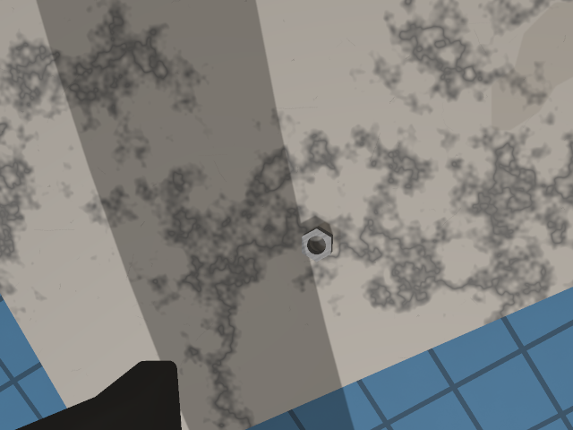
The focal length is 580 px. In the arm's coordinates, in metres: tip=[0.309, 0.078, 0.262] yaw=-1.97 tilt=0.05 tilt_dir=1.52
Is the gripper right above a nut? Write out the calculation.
Nut: at (310, 250)
Where the gripper would land: (393, 240)
Error right in the picture ≈ -0.046 m
Error up in the picture ≈ -0.004 m
Picture right, in the arm's axes = (cos(yaw), sin(yaw)) = (cos(-1.97), sin(-1.97)) = (-0.389, -0.921)
Picture up, in the arm's axes = (-sin(yaw), cos(yaw)) = (0.921, -0.389)
Move = error right × picture right + error up × picture up = -0.046 × (-0.389, -0.921) + (-0.004) × (0.921, -0.389) = (0.014, 0.044) m
Goal = tip + move = (0.309, 0.078) + (0.014, 0.044) = (0.323, 0.122) m
Length of the move = √(0.014² + 0.044²) = 0.046 m
Lined up (within 0.02 m)? 0.046 ≥ 0.02, so no
